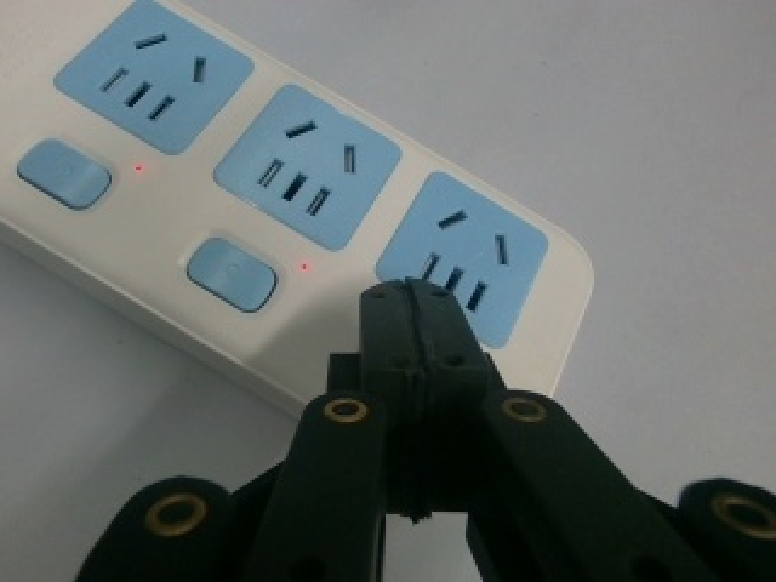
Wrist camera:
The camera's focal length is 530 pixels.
Width-wise, the blue button at column 59, row 170 comes in at 0.4 inches.
